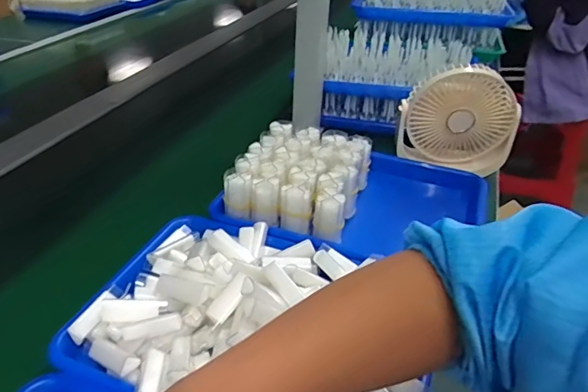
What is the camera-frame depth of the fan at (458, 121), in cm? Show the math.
Edges: (399, 122), (520, 122)
Physical span parallel to the image plane ≈ 17.7 cm
Span in pixels = 520 - 399 = 121 px
Focal length ≈ 470 px
Distance = focal length * physical span / span in pixels = 470 * 17.7 / 121 = 68.8 cm
